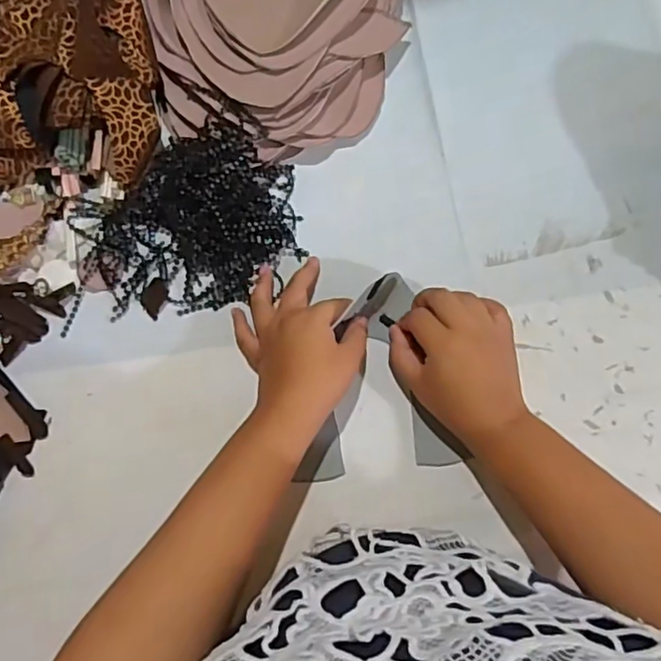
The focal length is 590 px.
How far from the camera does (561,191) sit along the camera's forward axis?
0.513 meters

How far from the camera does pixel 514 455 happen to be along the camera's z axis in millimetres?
410

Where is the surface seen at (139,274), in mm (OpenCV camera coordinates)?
(-161, -48, 488)

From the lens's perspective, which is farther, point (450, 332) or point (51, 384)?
point (51, 384)

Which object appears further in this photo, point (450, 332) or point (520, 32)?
point (520, 32)

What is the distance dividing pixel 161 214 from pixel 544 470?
13.81 inches

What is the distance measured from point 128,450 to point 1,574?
0.402 ft

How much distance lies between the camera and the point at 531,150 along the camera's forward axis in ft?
1.710

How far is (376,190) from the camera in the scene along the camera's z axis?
0.509m

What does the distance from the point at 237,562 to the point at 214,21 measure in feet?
1.386

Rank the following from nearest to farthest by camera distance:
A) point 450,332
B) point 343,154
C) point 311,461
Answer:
1. point 450,332
2. point 311,461
3. point 343,154

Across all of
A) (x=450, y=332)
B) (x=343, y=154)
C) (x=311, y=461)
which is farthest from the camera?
(x=343, y=154)

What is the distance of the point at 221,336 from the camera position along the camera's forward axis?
0.476 meters

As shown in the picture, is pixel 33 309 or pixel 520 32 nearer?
pixel 33 309

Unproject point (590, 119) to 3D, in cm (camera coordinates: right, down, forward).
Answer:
(23.2, -18.9, 52.7)

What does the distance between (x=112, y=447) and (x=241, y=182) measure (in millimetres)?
235

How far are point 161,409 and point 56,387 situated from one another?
8.8 cm

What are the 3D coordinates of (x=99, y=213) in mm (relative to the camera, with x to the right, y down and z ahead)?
(-200, -101, 493)

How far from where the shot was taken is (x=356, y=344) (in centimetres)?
44.2

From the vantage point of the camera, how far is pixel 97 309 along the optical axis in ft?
1.589

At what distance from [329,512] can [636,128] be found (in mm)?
422

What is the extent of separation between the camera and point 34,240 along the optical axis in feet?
1.572

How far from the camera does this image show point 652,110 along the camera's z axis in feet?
1.733
